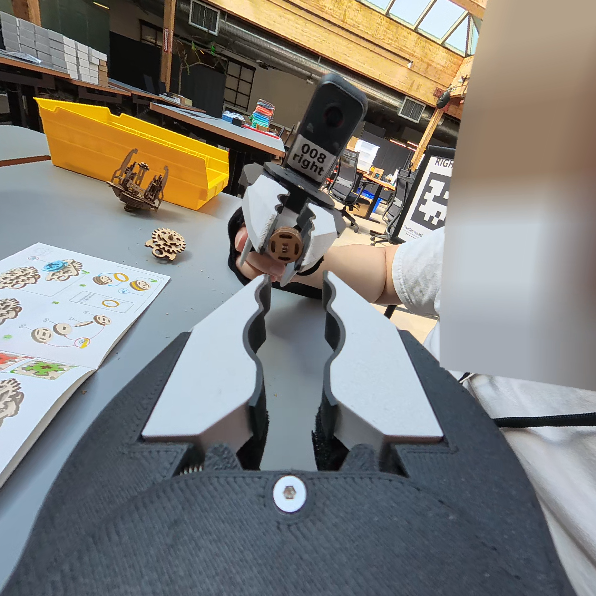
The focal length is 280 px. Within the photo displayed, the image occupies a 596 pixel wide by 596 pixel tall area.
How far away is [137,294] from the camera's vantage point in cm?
29.2

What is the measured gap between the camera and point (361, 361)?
82mm

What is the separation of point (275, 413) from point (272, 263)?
0.128 meters

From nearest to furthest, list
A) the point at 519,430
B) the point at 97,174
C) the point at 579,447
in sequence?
the point at 579,447 → the point at 519,430 → the point at 97,174

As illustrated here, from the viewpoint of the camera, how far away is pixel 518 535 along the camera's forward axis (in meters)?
0.047

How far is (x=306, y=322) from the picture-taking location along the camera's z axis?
358 mm

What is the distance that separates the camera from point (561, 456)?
18.9 cm

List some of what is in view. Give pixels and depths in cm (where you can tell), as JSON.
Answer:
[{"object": "grey table", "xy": [57, 220], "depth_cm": 36.4}, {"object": "open white instruction booklet", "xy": [39, 327], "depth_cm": 21.6}, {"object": "yellow plastic bin", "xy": [128, 148]}]

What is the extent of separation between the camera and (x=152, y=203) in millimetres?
470

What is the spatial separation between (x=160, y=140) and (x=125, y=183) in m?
0.317

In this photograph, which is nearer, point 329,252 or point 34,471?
point 34,471

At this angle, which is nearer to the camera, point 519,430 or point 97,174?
point 519,430

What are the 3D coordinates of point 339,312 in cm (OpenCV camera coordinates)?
(1.5, 0.5, 10.3)

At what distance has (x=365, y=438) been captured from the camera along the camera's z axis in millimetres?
65

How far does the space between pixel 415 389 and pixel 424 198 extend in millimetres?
950

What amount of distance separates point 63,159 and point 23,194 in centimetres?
16.6

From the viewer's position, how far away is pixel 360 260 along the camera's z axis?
0.424 m

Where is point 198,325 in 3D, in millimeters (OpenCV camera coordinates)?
(-35, 10, 97)
